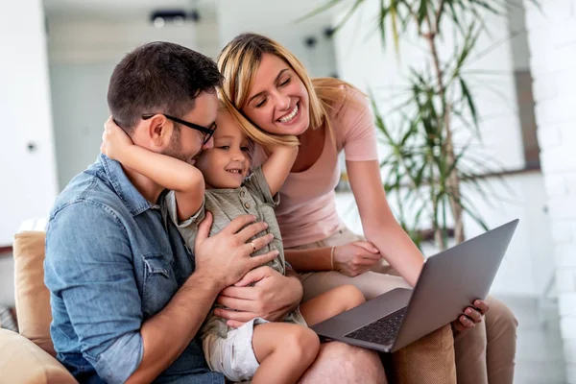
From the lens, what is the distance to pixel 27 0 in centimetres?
517

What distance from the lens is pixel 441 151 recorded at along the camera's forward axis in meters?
2.68

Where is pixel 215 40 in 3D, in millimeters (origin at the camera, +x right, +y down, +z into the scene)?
(-758, -1581, 6305)

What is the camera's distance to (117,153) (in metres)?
1.29

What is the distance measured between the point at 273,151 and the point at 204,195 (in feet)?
1.23

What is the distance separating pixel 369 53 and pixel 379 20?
3.23 metres

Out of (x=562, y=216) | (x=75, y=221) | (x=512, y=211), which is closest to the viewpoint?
(x=75, y=221)

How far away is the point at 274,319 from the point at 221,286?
6.1 inches

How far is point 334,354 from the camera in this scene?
48.9 inches

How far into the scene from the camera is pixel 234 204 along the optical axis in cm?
150

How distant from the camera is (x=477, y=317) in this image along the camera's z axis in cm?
146

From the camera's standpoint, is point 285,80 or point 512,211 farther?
point 512,211

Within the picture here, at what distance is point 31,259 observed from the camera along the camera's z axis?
156cm

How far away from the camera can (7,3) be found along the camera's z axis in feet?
16.7

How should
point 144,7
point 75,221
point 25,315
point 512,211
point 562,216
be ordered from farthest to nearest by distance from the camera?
point 144,7
point 512,211
point 562,216
point 25,315
point 75,221

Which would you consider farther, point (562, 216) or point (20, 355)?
point (562, 216)

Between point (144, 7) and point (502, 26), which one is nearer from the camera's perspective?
point (502, 26)

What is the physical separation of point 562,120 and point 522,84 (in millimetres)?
2368

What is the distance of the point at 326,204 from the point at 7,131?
390cm

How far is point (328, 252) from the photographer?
182 cm

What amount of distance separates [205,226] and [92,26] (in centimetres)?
543

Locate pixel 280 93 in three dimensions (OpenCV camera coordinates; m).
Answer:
(-0.02, -0.27, 1.65)

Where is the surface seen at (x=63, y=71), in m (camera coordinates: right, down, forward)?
(-2.26, -1.21, 6.07)
